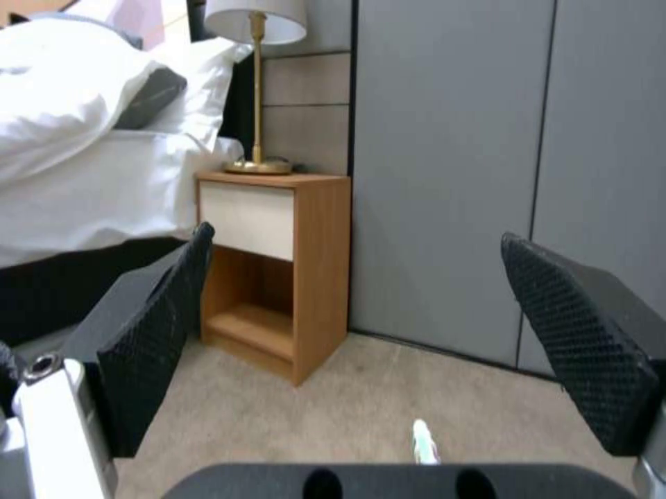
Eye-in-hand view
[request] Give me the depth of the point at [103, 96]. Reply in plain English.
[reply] The estimated depth of the point at [103, 96] from the camera is 74.1 cm.
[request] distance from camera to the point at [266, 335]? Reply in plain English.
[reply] The point at [266, 335] appears at a camera distance of 102.3 cm.
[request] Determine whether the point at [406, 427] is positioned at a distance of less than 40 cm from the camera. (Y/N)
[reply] N
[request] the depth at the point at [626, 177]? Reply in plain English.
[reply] Measured from the camera, the point at [626, 177] is 85.1 cm away.
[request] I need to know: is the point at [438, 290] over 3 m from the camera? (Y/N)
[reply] N
